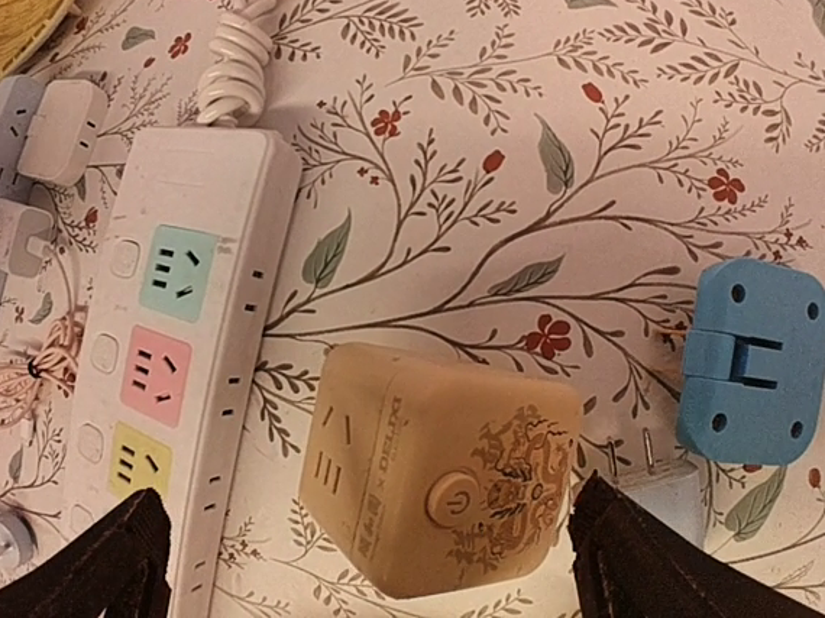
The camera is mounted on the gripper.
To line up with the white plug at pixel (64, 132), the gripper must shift left.
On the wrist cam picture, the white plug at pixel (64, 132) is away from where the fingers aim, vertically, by 5.4cm up.
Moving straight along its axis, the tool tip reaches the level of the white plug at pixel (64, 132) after 19.7cm.
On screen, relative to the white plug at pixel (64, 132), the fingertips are lower.
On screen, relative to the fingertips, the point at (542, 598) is lower.
